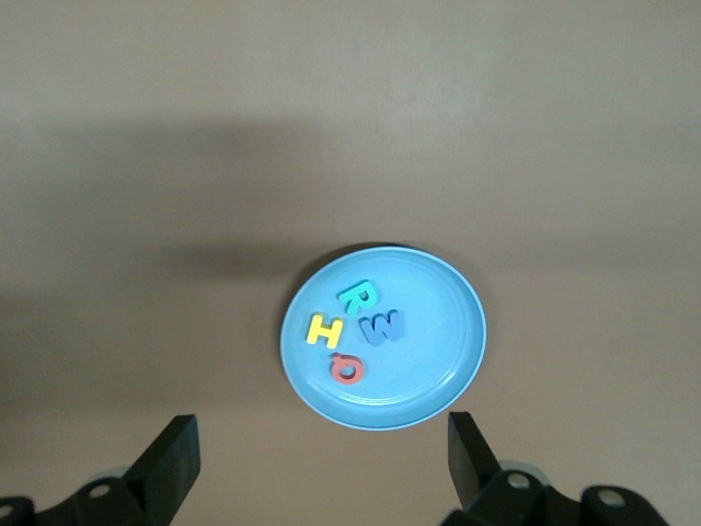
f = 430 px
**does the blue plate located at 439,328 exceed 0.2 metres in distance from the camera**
Yes

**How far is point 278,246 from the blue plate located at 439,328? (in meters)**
0.176 metres

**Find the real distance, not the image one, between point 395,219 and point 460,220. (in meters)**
0.061 metres

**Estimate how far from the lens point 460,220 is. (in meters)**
0.396 metres

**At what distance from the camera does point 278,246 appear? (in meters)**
0.392 metres

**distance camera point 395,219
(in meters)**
0.391 metres

